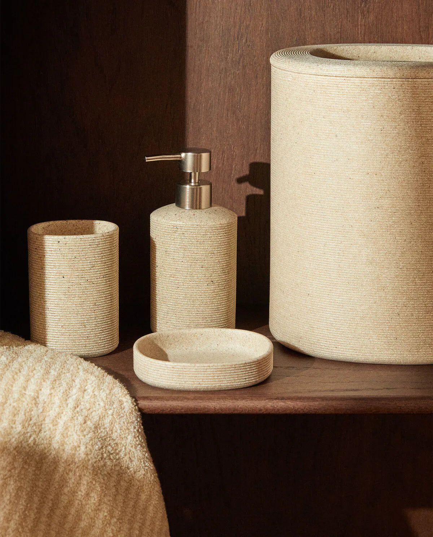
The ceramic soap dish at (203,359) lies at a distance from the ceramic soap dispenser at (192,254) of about 0.095 metres.
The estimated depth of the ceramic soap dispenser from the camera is 0.895 metres.
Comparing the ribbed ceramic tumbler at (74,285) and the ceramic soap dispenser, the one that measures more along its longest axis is the ceramic soap dispenser.
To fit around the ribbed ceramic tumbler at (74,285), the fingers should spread 0.076 metres.
